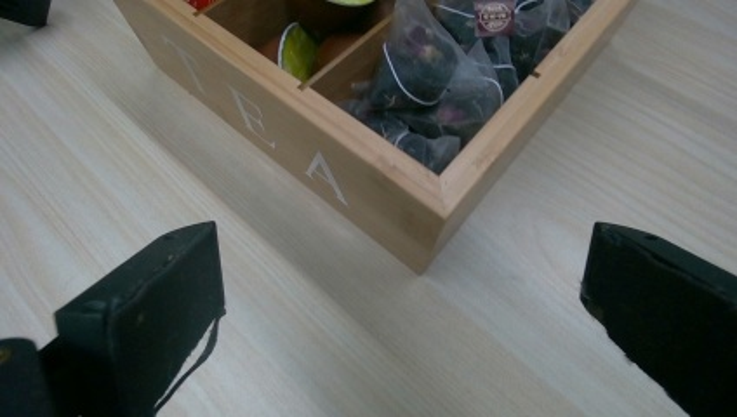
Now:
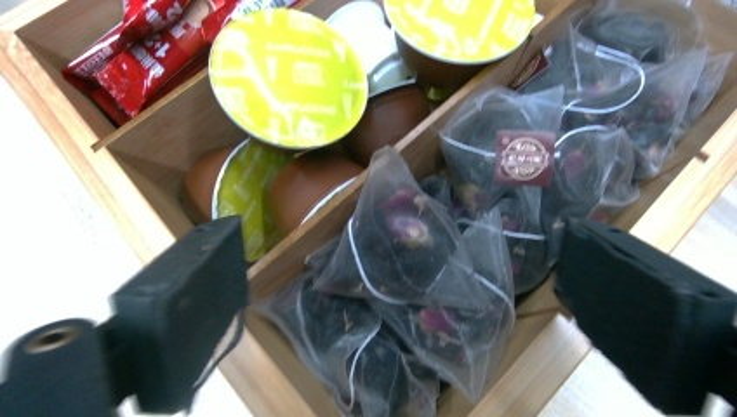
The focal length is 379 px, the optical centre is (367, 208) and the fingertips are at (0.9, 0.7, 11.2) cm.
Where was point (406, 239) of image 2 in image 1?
[425, 55]
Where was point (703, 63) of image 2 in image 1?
out of view
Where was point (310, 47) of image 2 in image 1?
out of view
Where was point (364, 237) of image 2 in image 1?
[395, 56]
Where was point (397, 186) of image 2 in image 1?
[414, 20]
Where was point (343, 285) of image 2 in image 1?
[380, 104]
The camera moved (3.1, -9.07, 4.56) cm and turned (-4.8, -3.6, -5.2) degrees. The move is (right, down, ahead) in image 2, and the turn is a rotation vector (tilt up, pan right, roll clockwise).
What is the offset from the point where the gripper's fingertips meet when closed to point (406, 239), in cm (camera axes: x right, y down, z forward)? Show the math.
In image 1: (425, 55)
Lens distortion: small
Without the rotation = (425, 55) rotated by (4.8, 3.6, 5.2) degrees = (468, 22)
Shift in y = 22 - 239 = -217 px
Pixels from centre = 22 - 208 = -186 px
Depth = (focal length * move down - pixels from centre * move ahead) / shift = (379 * (-9.07) - (-186) * 4.56) / (-217) = (-3437.53 - (-848.16)) / (-217) = -2589.37 / (-217) = 11.9 cm
Right of the camera = (x - centre x) * depth / focal length = (406 - 367) * 11.9 / 379 = 1.2 cm
Down from the camera = (y - centre y) * depth / focal length = (239 - 208) * 11.9 / 379 = 1.0 cm
From the fingertips = (right, down, depth) - fingertips = (1.2, 1.0, 11.9) - (0.9, 0.7, 11.2) = (0.3, 0.3, 0.7) cm
Between the fingers? maybe
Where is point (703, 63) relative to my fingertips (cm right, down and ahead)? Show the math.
In image 1: out of view, so can't triangulate
Depth ≈ 13.6 cm
Right of the camera = (x - centre x) * depth / focal length = (703 - 367) * 13.6 / 379 = 12.1 cm
Down from the camera = (y - centre y) * depth / focal length = (63 - 208) * 13.6 / 379 = -5.2 cm
From the fingertips = (right, down, depth) - fingertips = (12.1, -5.2, 13.6) - (0.9, 0.7, 11.2) = (11.2, -5.9, 2.4) cm
Between the fingers? no
